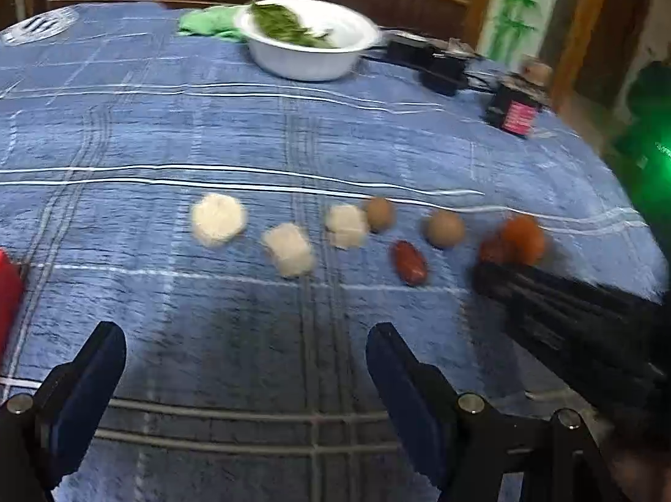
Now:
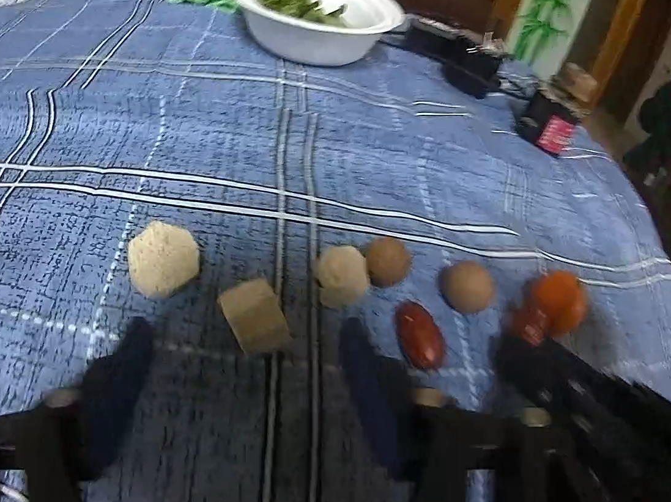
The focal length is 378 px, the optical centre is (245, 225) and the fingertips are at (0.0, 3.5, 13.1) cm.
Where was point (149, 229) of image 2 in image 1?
[205, 203]
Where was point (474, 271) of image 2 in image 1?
[449, 221]
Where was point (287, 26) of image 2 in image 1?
[285, 50]
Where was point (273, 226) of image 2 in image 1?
[291, 197]
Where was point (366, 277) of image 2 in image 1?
[364, 227]
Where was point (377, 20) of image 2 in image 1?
[357, 39]
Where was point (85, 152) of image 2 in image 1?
[140, 155]
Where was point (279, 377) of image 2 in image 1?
[309, 294]
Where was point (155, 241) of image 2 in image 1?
[210, 210]
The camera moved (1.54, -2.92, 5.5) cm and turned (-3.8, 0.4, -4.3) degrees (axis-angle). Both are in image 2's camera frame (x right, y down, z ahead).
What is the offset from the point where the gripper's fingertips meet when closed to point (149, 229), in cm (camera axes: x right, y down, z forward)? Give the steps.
Match in image 1: (205, 203)
Lens distortion: small
With the camera's turn undone = (205, 203) rotated by (3.8, -0.4, 4.3) degrees = (205, 175)
Disparity in x = 205 − 149 = 56 px
Pixels from centre = 205 − 245 = -40 px
Depth = (focal length × move right − pixels from centre × move ahead) / disparity = (378 × 1.54 − (-40) × 5.5) / 56 = (582.12 − (-220)) / 56 = 802.12 / 56 = 14.3 cm
Right of the camera = (x − centre x) × depth / focal length = (149 − 245) × 14.3 / 378 = -3.6 cm
Down from the camera = (y − centre y) × depth / focal length = (229 − 225) × 14.3 / 378 = 0.2 cm
From the fingertips = (right, down, depth) − fingertips = (-3.6, 0.2, 14.3) − (0.0, 3.5, 13.1) = (-3.6, -3.3, 1.2) cm
Between the fingers? no
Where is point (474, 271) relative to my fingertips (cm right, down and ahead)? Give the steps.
Match in image 1: (449, 221)
Lens distortion: too large to triangulate
Depth ≈ 13.7 cm
Right of the camera ≈ 9.6 cm
Down from the camera ≈ 1.9 cm
From the fingertips = (right, down, depth) − fingertips = (9.6, 1.9, 13.7) − (0.0, 3.5, 13.1) = (9.6, -1.6, 0.6) cm
Between the fingers? no
